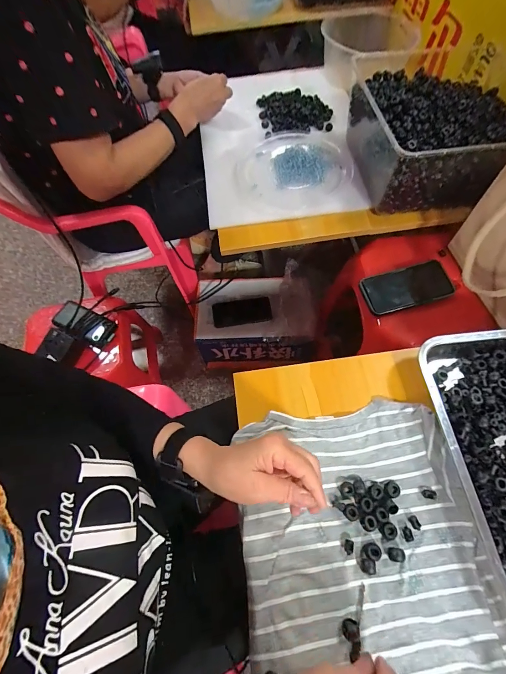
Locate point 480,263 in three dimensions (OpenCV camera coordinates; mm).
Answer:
(396, -128, 553)

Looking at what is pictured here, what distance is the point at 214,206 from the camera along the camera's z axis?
2.192ft

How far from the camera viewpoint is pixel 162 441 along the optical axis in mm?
358

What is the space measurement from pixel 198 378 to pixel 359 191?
0.704m

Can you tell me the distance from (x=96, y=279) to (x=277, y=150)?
0.613 m

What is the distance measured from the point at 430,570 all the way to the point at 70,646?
1.136 feet

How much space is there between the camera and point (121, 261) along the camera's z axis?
831 millimetres

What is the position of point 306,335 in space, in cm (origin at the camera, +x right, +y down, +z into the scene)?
(14.7, -0.3, 87.5)

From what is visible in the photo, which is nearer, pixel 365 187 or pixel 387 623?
pixel 387 623

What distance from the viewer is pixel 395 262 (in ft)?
2.210

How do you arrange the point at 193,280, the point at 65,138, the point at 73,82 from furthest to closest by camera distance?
the point at 193,280
the point at 65,138
the point at 73,82

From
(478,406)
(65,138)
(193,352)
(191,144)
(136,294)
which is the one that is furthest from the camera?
(136,294)

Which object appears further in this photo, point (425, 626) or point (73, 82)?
point (73, 82)

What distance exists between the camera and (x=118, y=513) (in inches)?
10.70

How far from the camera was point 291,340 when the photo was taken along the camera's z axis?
879 millimetres

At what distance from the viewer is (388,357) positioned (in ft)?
1.497

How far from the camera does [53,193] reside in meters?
0.694

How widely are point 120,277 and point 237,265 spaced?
0.459 metres

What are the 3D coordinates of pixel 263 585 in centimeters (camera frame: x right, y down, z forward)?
(1.2, 27.1, 34.7)

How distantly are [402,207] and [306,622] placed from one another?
0.657 m

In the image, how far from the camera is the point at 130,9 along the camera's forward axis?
48.22 inches

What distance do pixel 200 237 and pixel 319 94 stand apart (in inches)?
22.64

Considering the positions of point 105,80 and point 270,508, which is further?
point 105,80
